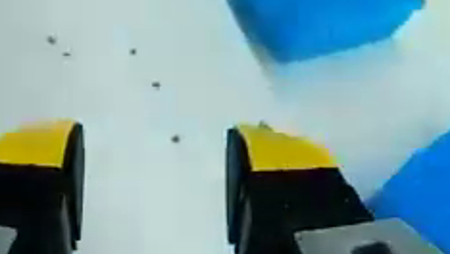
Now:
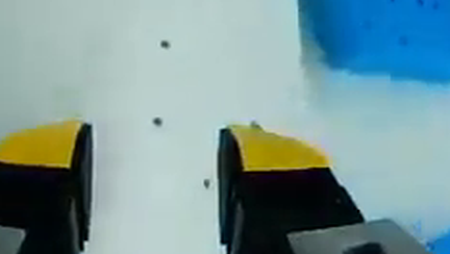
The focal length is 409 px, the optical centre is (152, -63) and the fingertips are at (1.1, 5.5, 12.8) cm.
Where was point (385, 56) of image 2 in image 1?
[322, 40]
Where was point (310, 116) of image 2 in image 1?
[282, 100]
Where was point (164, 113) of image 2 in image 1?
[177, 130]
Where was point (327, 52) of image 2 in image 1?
[275, 51]
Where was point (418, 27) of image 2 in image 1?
[340, 10]
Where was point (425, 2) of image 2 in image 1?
out of view
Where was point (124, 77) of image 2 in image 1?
[131, 117]
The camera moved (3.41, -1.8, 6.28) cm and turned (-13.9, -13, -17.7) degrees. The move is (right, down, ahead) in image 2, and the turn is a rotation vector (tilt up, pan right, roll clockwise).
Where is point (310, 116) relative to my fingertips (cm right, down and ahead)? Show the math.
In image 1: (282, 100)
Lens distortion: noticeable, but triangulation still works here
Without the rotation = (282, 100) rotated by (13.9, 13, 17.7) degrees = (334, 49)
Disparity in y = 49 - 116 = -67 px
Pixels from centre = 49 - (-63) = 112 px
Depth = (focal length × move down - pixels from centre × move ahead) / disparity = (409 × (-1.8) - 112 × 6.28) / (-67) = (-736.2 - 703.36) / (-67) = -1439.56 / (-67) = 21.5 cm
Right of the camera ≈ 9.5 cm
Down from the camera ≈ 10.7 cm
From the fingertips = (right, down, depth) - fingertips = (9.5, 10.7, 21.5) - (1.1, 5.5, 12.8) = (8.4, 5.2, 8.7) cm
If I closed now, would that point be between the fingertips? no
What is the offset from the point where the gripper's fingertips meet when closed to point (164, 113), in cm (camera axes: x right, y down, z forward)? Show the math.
In image 1: (177, 130)
Lens distortion: too large to triangulate
Estimated depth ≈ 19.4 cm
Right of the camera ≈ 0.6 cm
Down from the camera ≈ 8.9 cm
From the fingertips = (right, down, depth) - fingertips = (0.6, 8.9, 19.4) - (1.1, 5.5, 12.8) = (-0.5, 3.4, 6.6) cm
If I closed now, would that point be between the fingertips? no
